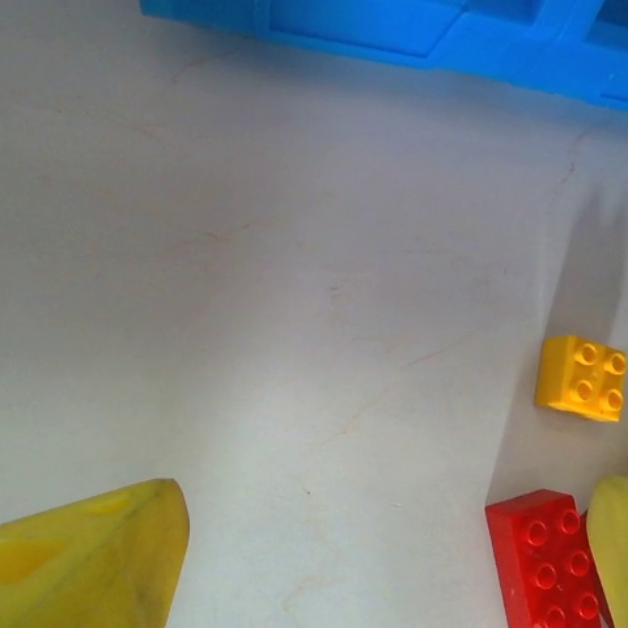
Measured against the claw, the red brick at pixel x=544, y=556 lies right.
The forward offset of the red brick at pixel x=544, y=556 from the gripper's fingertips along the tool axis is 70 millimetres.
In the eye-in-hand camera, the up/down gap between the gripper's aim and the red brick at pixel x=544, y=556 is 101 millimetres down.
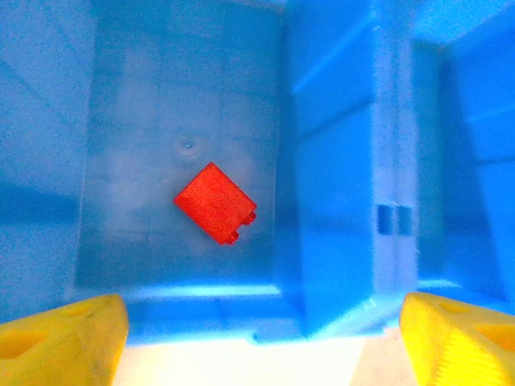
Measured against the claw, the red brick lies left.
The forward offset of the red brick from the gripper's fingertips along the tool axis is 92 millimetres.
